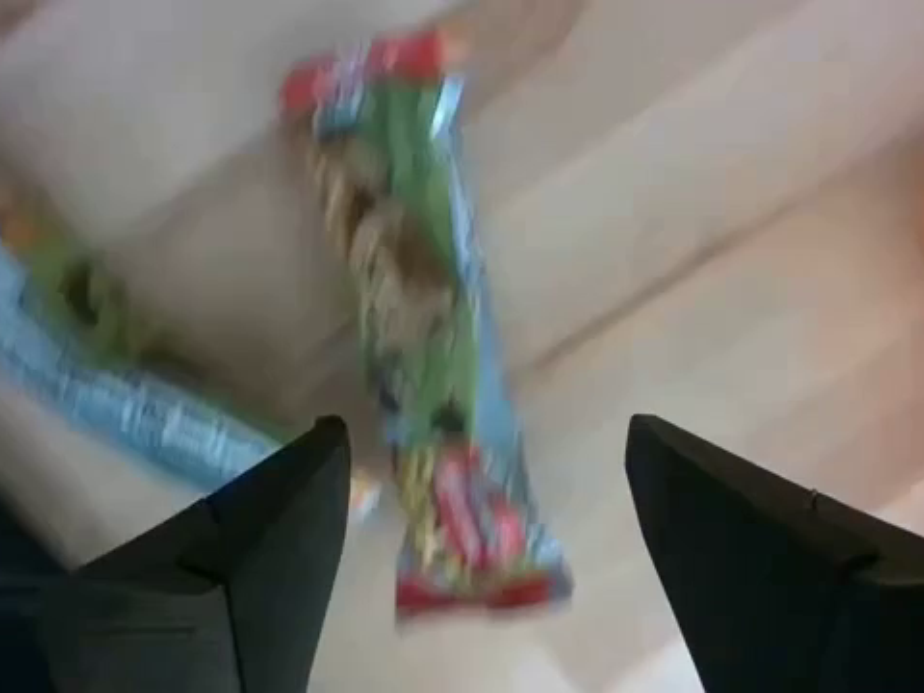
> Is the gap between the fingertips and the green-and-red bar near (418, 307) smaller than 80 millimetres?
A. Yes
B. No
A
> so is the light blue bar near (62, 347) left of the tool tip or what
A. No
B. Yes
B
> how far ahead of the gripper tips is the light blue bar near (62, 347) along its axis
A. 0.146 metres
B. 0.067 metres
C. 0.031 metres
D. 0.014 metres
D
